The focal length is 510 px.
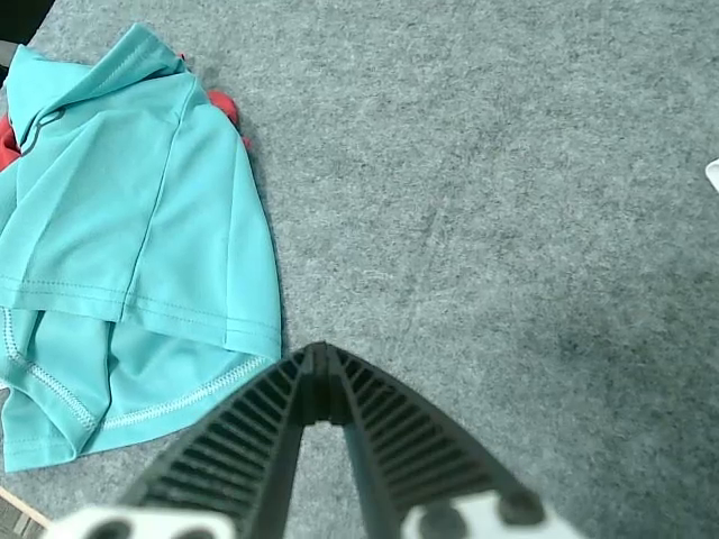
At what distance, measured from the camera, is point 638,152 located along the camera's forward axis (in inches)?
10.62

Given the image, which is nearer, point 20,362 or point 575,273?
point 575,273

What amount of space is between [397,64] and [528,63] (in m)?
0.079

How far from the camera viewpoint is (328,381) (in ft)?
0.395

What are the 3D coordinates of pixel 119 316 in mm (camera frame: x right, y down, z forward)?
(-135, 26, 288)

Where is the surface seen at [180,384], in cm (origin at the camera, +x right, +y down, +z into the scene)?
(-10.2, 6.6, 29.2)

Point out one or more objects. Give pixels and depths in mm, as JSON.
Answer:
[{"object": "red shirt", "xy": [225, 107], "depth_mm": 334}, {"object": "teal shirt", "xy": [125, 235], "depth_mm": 296}]

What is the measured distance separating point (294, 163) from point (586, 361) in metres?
0.201

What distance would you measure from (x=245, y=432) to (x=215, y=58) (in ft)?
1.084

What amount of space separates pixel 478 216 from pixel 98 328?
0.224m

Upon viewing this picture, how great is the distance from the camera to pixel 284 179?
12.54 inches

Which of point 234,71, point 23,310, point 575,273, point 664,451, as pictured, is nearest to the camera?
point 664,451

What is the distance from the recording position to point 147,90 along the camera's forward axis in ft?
1.038

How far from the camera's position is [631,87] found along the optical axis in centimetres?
28.1

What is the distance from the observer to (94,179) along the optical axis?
29.3 cm

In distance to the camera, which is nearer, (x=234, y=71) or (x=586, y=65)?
(x=586, y=65)

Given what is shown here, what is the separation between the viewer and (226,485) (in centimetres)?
8.4

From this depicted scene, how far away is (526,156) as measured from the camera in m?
0.284
